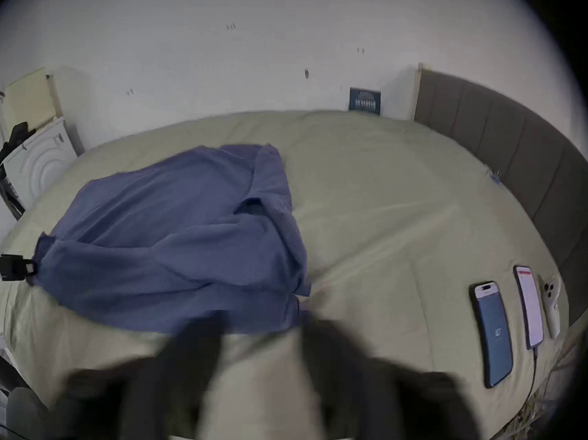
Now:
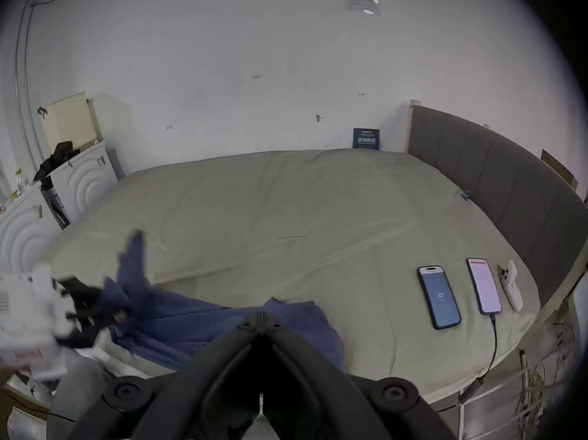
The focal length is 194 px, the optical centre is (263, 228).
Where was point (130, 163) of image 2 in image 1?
[90, 138]
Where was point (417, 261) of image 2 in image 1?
[466, 274]
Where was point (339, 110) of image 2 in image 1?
[333, 66]
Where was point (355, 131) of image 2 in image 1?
[352, 91]
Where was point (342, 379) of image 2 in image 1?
on the gripper
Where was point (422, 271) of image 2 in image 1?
[477, 292]
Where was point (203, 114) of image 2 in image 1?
[168, 73]
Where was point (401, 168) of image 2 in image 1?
[413, 135]
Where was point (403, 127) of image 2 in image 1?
[408, 94]
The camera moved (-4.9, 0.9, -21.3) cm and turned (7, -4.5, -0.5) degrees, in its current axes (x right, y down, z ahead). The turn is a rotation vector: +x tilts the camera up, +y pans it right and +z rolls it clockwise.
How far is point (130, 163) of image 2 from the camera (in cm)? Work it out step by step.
Same point in image 1: (90, 138)
Lens distortion: too large to triangulate
Depth by eye ~ 133.7 cm
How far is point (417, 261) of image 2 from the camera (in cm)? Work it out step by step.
Same point in image 1: (466, 274)
Lens distortion: too large to triangulate
Depth by eye ~ 35.0 cm
